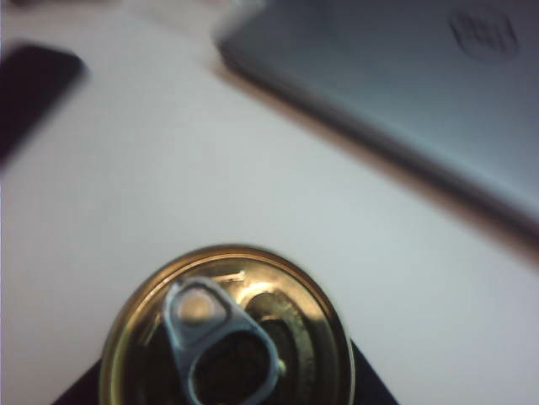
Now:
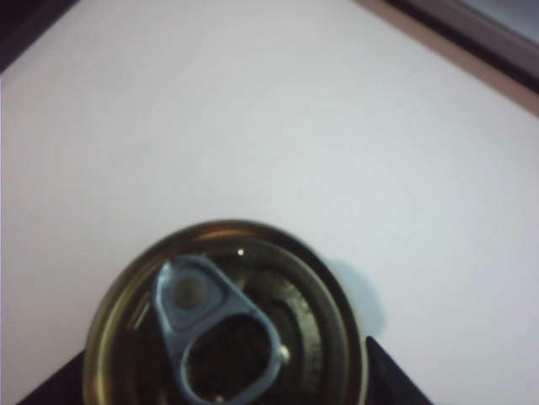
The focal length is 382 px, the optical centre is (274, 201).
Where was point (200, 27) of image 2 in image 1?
[134, 120]
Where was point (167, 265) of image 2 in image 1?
moved
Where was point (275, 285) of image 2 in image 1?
moved
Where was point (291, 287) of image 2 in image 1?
moved
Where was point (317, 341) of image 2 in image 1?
moved
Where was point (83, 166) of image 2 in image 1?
[42, 233]
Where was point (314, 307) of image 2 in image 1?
moved
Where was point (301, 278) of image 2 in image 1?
moved
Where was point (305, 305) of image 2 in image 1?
moved
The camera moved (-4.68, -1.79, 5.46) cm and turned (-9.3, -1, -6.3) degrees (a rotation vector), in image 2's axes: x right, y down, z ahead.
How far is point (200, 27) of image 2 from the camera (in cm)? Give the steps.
In image 1: (134, 120)
Lens distortion: small
With the camera's turn undone = (134, 120) rotated by (9.3, 1, 6.3) degrees = (148, 38)
Parallax in x = 148 - 200 = -52 px
Pixels from centre = 148 - 274 = -126 px
Depth = (focal length * move right - pixels from centre * move ahead) / parallax = (382 * (-4.68) - (-126) * 5.46) / (-52) = (-1787.76 - (-687.96)) / (-52) = -1099.8 / (-52) = 21.1 cm
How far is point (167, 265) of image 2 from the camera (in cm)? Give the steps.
In image 1: it moved, so can't triangulate
Estimated depth ≈ 8.3 cm
